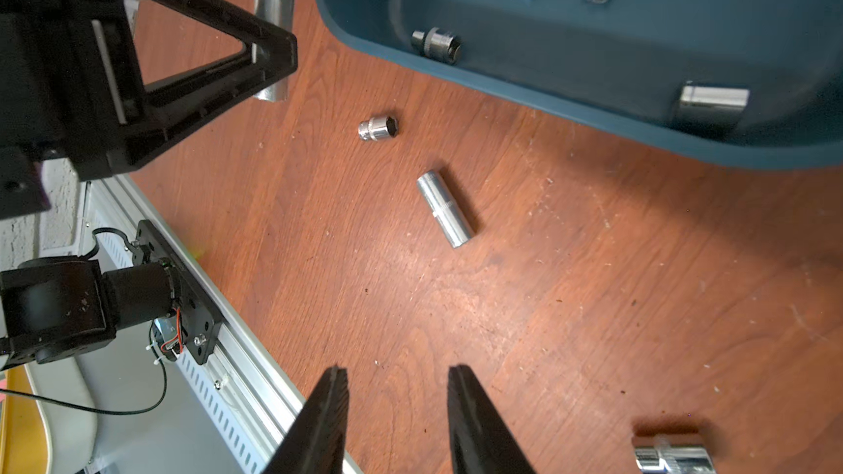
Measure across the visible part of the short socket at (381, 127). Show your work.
Real size ≈ 2.8 cm
Edges: (358, 131), (397, 125)
Size in pixels = √((397 - 358)² + (131 - 125)²) = 39 px
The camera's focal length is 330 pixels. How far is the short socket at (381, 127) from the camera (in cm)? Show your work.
Depth = focal length · real size / size in pixels = 330 · 2.8 / 39 = 23.7 cm
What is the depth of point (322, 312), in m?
0.28
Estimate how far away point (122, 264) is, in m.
0.50
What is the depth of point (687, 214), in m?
0.15
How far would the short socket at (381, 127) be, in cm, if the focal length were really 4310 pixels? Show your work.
Depth = focal length · real size / size in pixels = 4310 · 2.8 / 39 = 309.4 cm
